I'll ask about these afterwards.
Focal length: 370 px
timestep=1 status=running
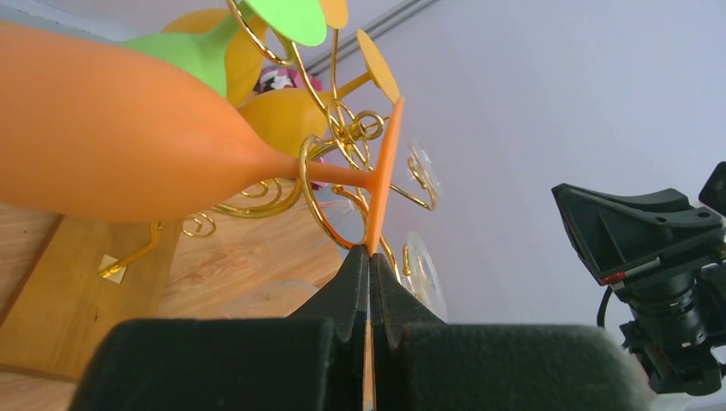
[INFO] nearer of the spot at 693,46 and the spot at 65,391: The spot at 65,391.
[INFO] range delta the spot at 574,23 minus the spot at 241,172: 22.1 inches.
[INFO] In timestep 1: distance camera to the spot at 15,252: 13.0 inches.
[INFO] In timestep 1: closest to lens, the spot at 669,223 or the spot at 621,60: The spot at 669,223.
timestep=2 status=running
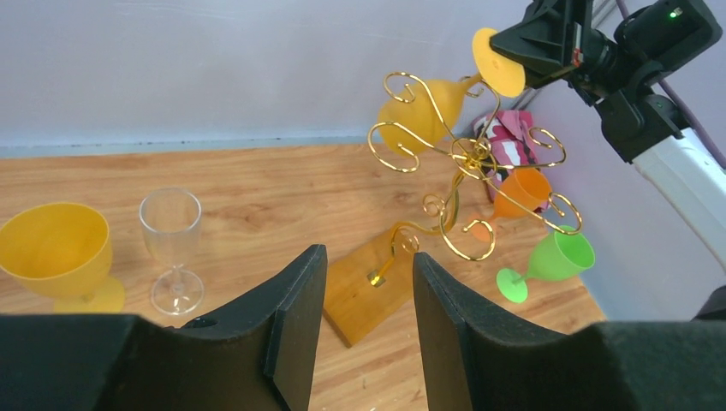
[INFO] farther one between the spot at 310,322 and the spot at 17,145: The spot at 17,145.
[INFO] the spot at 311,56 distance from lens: 24.3 inches.
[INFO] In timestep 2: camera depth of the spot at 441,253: 28.5 inches.
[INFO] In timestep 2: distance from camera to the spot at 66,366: 1.2 inches.
